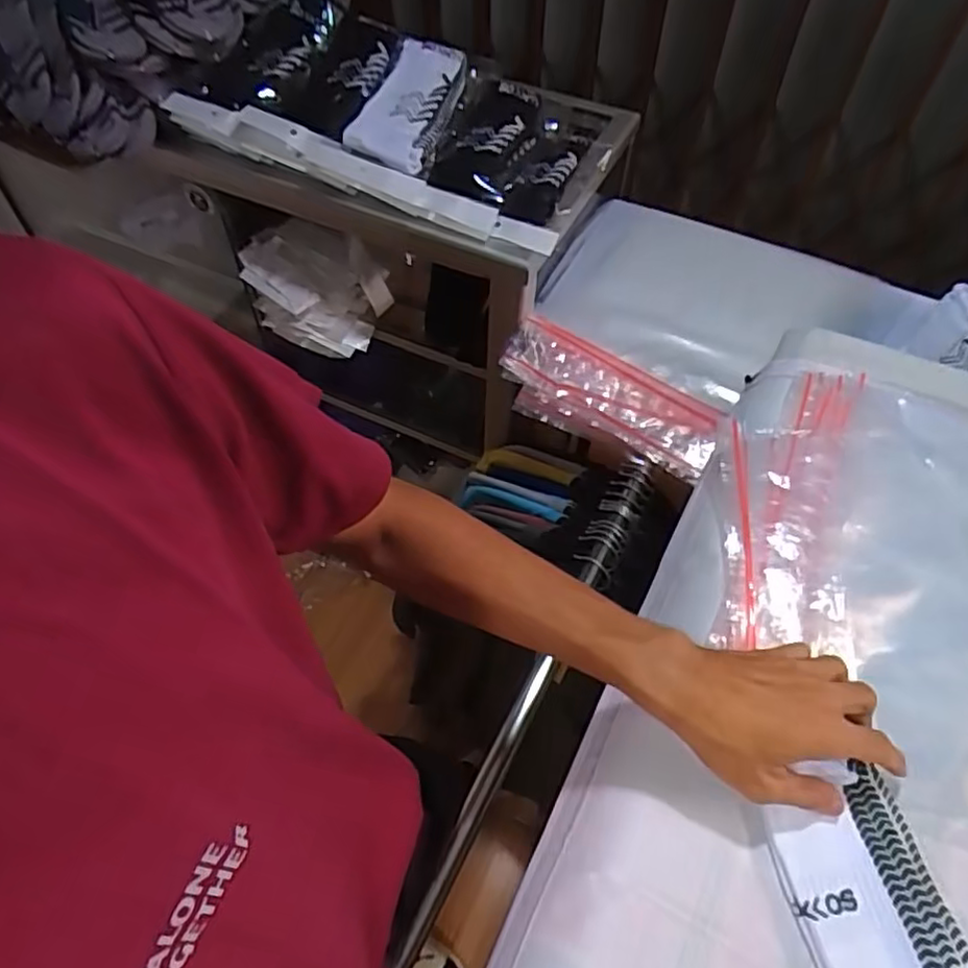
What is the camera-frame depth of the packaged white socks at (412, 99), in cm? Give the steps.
Edge pixels: (441, 44), (379, 163)
Real size across the view ≈ 15.3 cm
Size in the image = √((441 - 379)² + (163 - 44)²) = 134 px
Focal length ≈ 690 px
Distance = focal length · real size / size in the image = 690 · 15.3 / 134 = 78.8 cm
